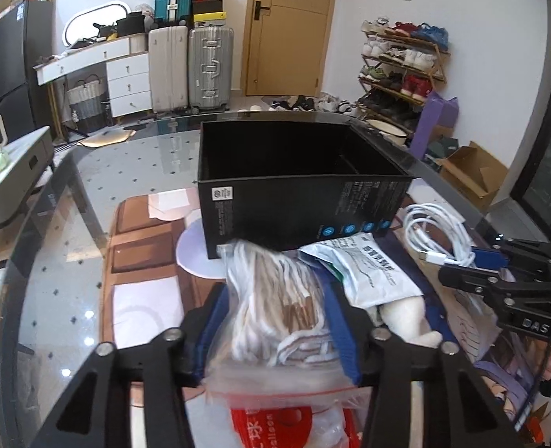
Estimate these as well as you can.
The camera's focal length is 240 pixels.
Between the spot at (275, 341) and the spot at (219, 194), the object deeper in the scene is the spot at (219, 194).
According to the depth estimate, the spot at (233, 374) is 3.5in from the camera.
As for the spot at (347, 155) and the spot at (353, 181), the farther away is the spot at (347, 155).
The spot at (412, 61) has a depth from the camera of 42.6in.
